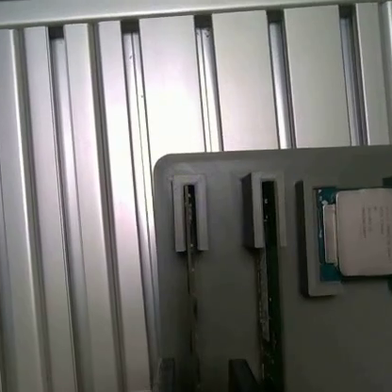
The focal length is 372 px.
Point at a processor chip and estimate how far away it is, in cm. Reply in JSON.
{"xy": [370, 230], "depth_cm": 17.8}
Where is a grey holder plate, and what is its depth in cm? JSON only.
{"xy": [325, 349], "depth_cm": 19.1}
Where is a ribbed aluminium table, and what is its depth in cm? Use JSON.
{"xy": [42, 236], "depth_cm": 19.9}
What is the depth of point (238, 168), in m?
0.19
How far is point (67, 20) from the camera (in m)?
0.20
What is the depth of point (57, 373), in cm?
19.8
